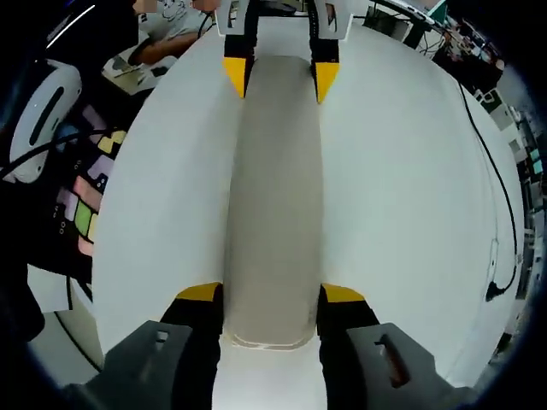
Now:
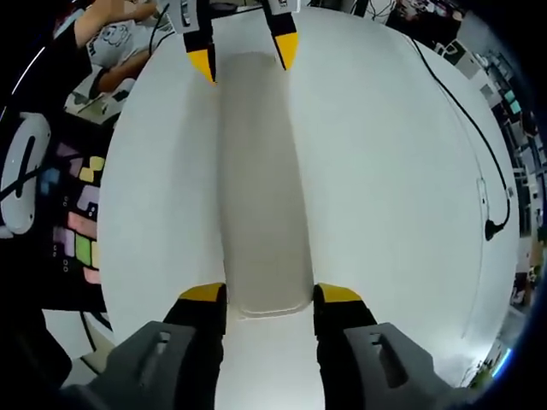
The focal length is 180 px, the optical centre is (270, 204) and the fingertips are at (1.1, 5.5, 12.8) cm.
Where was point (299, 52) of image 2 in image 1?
[338, 80]
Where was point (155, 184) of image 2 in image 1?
[169, 172]
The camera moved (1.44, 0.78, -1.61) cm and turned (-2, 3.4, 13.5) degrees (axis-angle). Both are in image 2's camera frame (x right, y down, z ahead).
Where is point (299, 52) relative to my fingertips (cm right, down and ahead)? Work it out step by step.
Match in image 1: (338, 80)
Lens distortion: too large to triangulate
Depth by eye ≈ 17.7 cm
Right of the camera ≈ 3.9 cm
Down from the camera ≈ -20.7 cm
From the fingertips = (right, down, depth) - fingertips = (3.9, -20.7, 17.7) - (1.1, 5.5, 12.8) = (2.8, -26.2, 4.9) cm
Between the fingers? no
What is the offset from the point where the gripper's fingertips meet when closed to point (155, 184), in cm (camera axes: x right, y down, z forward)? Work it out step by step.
Match in image 1: (169, 172)
Lens distortion: too large to triangulate
Depth by eye ≈ 15.2 cm
Right of the camera ≈ -11.5 cm
Down from the camera ≈ -2.0 cm
From the fingertips = (right, down, depth) - fingertips = (-11.5, -2.0, 15.2) - (1.1, 5.5, 12.8) = (-12.6, -7.5, 2.4) cm
Between the fingers? no
